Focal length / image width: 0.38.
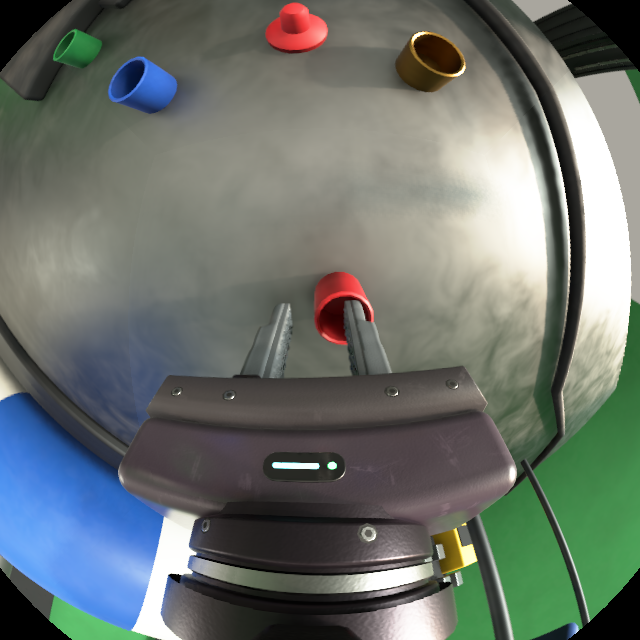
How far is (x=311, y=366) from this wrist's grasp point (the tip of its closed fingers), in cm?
8.7

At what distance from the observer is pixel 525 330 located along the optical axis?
22.3cm

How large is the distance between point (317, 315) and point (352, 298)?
0.052m

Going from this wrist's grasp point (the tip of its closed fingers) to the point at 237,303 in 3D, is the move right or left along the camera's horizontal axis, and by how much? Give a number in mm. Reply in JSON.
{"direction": "left", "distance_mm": 70}

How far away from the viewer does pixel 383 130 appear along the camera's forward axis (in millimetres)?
139

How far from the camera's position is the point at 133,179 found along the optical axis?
145 millimetres

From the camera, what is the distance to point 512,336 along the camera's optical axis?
0.226m

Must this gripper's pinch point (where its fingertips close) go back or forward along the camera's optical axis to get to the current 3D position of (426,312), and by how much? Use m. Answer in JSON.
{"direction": "forward", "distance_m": 0.046}

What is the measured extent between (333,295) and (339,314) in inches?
2.16

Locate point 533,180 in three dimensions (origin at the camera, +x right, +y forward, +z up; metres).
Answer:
(0.209, 0.145, 0.136)

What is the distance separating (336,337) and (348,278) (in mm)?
45

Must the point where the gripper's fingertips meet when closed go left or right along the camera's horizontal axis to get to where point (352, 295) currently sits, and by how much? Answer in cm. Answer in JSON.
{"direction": "right", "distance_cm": 2.2}

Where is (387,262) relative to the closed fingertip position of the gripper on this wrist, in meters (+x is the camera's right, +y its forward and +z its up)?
(0.056, 0.025, 0.043)

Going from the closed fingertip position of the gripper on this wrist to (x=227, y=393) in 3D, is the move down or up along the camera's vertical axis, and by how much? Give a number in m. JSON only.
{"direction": "down", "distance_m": 0.027}

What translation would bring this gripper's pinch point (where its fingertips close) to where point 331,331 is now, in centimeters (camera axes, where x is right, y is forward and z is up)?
(1.0, 1.4, -1.2)

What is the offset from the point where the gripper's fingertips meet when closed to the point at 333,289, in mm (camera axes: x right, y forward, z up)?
(10, -4, 17)

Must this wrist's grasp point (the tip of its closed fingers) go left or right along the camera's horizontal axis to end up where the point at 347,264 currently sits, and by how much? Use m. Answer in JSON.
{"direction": "right", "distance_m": 0.023}

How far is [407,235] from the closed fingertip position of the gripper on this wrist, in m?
0.097

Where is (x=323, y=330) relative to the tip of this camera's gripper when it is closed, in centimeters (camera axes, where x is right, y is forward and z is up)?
(0.4, 0.5, -1.1)

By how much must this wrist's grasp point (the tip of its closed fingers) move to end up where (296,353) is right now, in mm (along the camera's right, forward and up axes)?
(-21, 65, -35)
